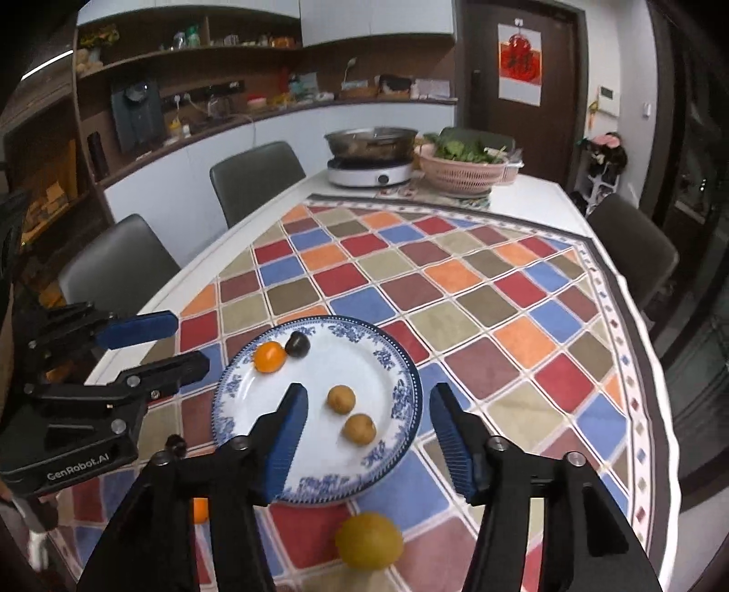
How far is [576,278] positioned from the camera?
39.7 cm

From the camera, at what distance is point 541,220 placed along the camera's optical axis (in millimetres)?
561

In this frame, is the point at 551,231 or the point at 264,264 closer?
the point at 264,264

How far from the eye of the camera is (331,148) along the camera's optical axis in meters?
0.696

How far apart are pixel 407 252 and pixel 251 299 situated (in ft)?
0.859

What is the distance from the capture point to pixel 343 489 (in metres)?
0.196

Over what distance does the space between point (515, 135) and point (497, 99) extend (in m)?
0.318

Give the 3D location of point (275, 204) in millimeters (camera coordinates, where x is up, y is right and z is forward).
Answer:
(291, -247, 679)

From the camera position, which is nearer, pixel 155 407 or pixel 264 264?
pixel 155 407

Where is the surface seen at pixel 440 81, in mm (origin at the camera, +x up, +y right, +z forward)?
(1594, 492, 1387)

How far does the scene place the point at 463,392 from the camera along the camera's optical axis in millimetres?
270

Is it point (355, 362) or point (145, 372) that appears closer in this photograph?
point (145, 372)

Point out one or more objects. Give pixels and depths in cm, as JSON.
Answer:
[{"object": "dark plum", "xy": [298, 344], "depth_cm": 30.2}, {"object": "blue-and-white plate", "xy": [328, 363], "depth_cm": 30.4}, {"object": "yellow fruit", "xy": [369, 538], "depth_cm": 14.3}, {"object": "pan", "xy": [370, 155], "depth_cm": 63.5}]

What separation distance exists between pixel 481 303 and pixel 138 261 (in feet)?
2.962

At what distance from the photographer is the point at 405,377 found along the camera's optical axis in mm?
275

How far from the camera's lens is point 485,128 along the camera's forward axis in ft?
5.510

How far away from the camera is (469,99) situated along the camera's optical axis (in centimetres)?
153.4

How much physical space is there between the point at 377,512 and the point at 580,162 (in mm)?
2328
